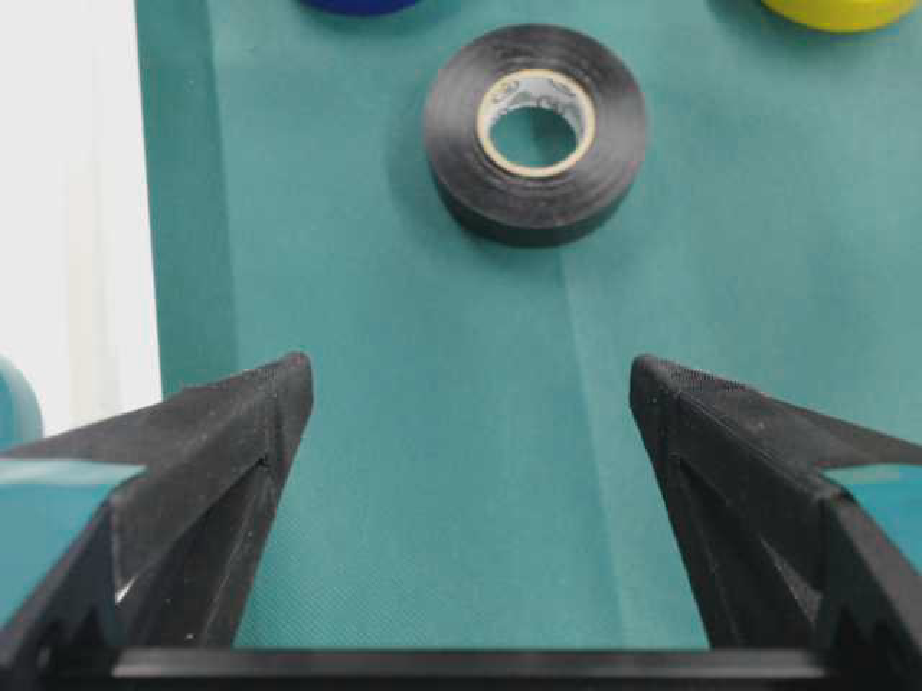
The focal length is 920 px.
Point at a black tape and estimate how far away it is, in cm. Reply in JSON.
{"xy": [507, 208], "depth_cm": 28.1}
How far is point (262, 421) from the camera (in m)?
0.143
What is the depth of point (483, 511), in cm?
27.4
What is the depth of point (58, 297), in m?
0.293
